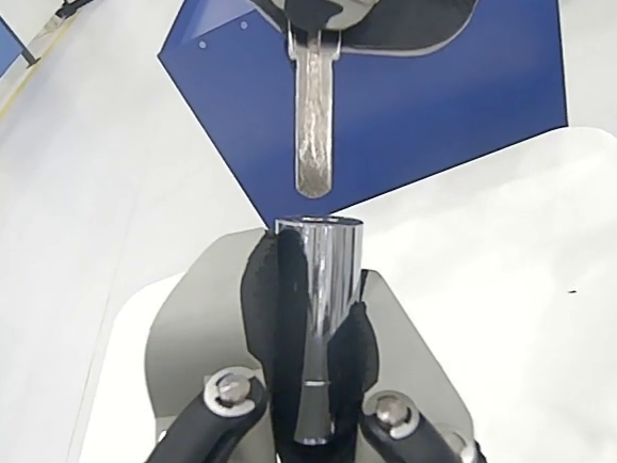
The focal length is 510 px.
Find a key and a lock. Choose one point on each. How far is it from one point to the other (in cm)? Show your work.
Key: pixel (312, 129), depth ≈ 10.7 cm
Lock: pixel (312, 380), depth ≈ 10.8 cm
Difference across the image ≈ 5.3 cm
Depth difference = 10.8 - 10.7 = 0.1 cm
Straight-line distance = sqrt(difference across the image^2 + depth difference^2) = sqrt(5.3^2 + 0.1^2) = 5.3 cm
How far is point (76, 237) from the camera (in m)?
2.171
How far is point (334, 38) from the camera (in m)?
0.099
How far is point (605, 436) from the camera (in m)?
0.333
